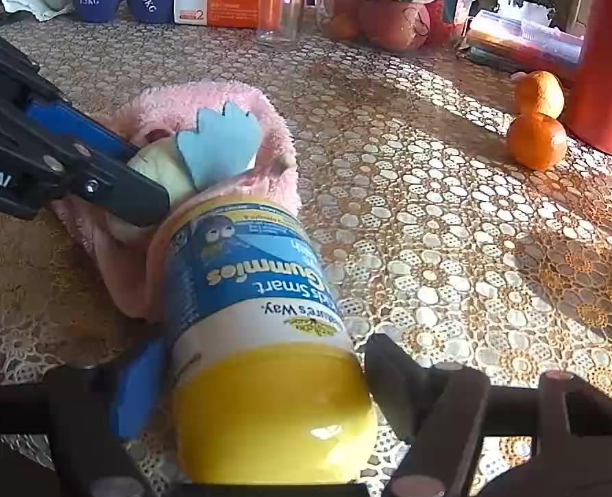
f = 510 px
Length of the straight line joining the surface at (22, 240) and the surface at (7, 131) (inches)? Return JSON.
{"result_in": 6.0}
in the picture how much farther away the surface at (7, 131) is than the surface at (547, 439)
Give it in inches. Return JSON.
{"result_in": 2.1}
What's the camera's distance to the surface at (469, 426) (inches)? Return JSON.
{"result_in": 3.0}
Quick one: depth of the surface at (494, 75) (inches)? Return JSON.
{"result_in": 21.5}
In the actual world, the surface at (494, 75) is how far from the surface at (293, 347) (inches)? Return JSON.
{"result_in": 20.8}
In terms of distance to the camera, which is greater: the surface at (27, 339) or the surface at (293, 347)? Return JSON.
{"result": "surface at (27, 339)"}
